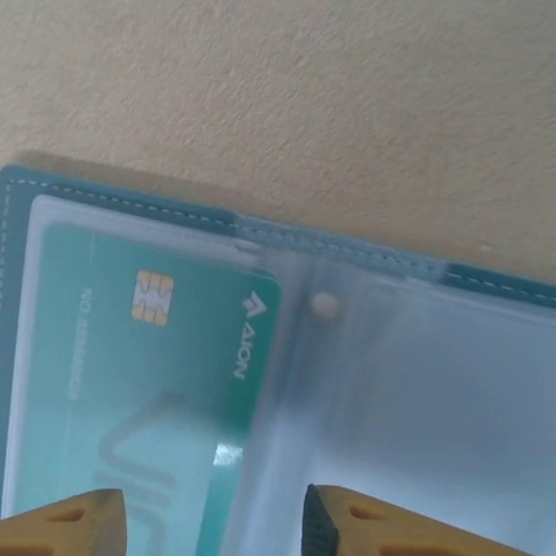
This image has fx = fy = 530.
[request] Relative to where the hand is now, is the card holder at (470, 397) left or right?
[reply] right
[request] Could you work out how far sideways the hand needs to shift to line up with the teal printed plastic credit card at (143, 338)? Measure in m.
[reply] left: 0.017
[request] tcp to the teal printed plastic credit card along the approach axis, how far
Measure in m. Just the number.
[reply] 0.038
